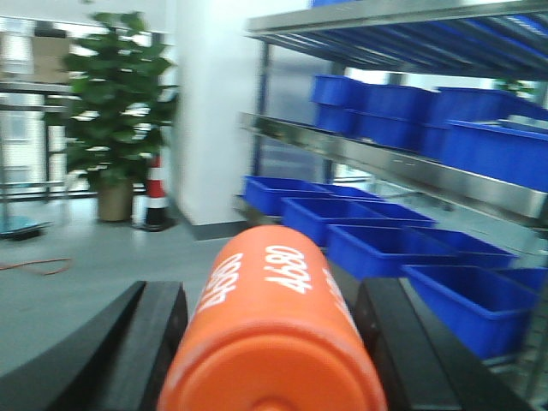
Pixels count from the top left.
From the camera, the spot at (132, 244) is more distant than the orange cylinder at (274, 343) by 2.39 metres.
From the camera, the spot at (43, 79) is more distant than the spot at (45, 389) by 2.43 metres.
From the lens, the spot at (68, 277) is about 2.06 metres away.
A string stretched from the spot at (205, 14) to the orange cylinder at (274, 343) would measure 2.47 metres.
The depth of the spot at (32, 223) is 2.52 metres.
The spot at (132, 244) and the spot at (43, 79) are 1.10 metres apart.
